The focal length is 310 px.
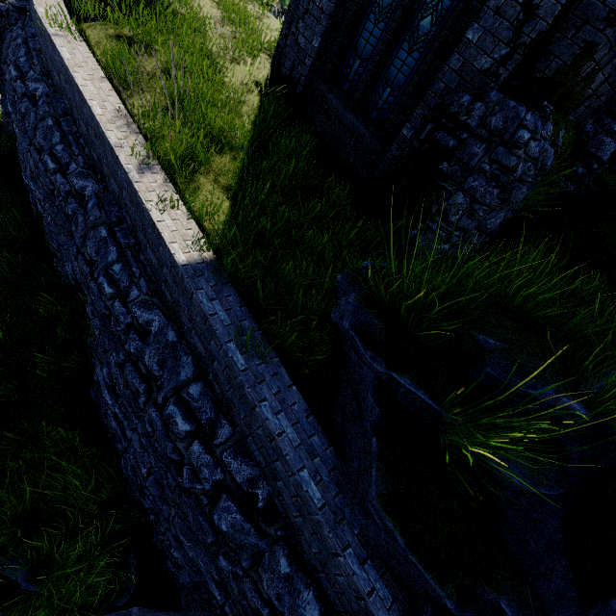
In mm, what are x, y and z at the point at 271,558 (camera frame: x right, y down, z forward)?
(-390, 2708, 3326)

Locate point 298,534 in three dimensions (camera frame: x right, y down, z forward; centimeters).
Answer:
(-10, 239, 325)

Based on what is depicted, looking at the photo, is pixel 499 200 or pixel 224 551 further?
pixel 499 200

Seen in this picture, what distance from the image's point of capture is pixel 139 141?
15.3 ft

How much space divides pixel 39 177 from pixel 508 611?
9.05m

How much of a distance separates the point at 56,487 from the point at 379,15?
10.1 m

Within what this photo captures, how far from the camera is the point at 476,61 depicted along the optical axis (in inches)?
181

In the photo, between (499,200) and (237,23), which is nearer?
(499,200)

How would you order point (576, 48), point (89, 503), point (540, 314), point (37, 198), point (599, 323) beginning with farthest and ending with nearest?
1. point (37, 198)
2. point (89, 503)
3. point (576, 48)
4. point (599, 323)
5. point (540, 314)

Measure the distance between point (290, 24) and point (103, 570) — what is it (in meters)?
11.0

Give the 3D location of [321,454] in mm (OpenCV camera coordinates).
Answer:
(142, 1497, 3141)

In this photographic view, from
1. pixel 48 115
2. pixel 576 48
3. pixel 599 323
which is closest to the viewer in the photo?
pixel 599 323

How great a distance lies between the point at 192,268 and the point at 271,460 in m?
2.39

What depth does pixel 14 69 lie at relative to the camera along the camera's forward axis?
20.4 ft

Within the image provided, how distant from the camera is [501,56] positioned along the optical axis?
14.3 ft

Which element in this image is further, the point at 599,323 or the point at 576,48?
the point at 576,48

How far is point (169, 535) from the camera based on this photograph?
460cm

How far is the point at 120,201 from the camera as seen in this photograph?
4789 mm

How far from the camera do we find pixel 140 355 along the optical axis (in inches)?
171

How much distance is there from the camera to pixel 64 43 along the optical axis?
5.26 m

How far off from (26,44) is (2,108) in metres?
3.36

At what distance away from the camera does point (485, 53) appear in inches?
177

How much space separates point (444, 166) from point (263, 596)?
249 inches
